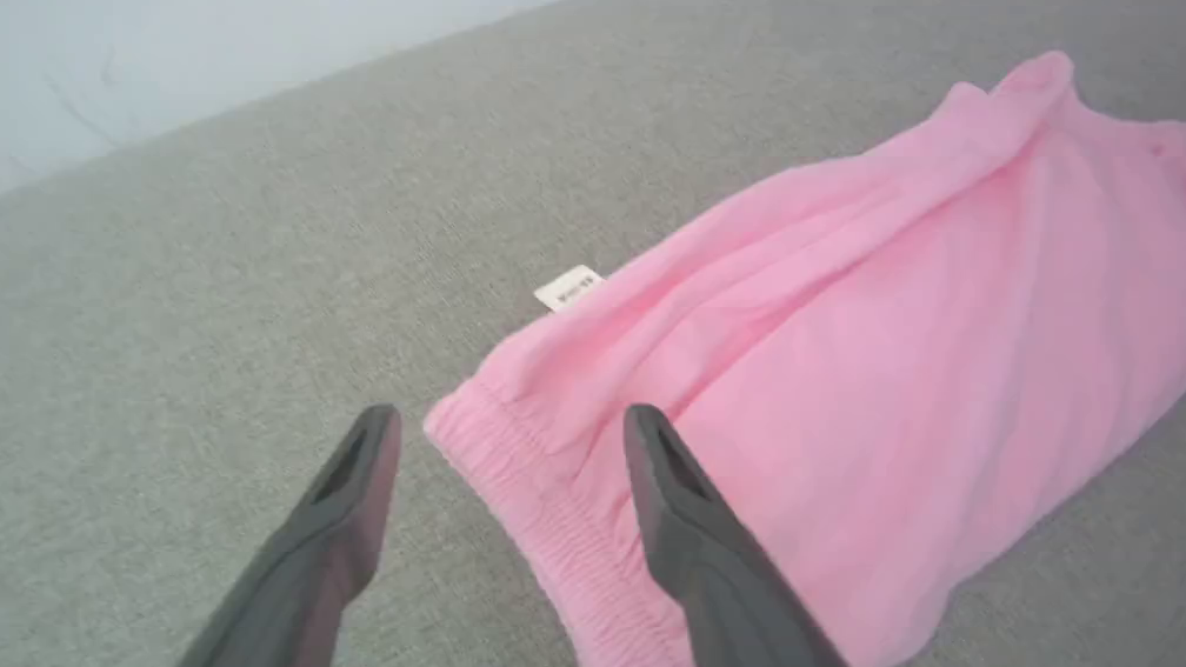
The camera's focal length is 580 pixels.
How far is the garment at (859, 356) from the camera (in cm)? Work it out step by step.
Real size ~ 15.2 cm
Edge pixels: (751, 187), (990, 561)
Size in the image = sqrt((990 - 751)**2 + (561 - 187)**2) = 444 px
Distance from the camera = focal length * real size / size in the image = 580 * 15.2 / 444 = 19.9 cm
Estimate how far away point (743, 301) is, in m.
0.203
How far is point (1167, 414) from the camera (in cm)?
19.4
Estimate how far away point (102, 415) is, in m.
0.213
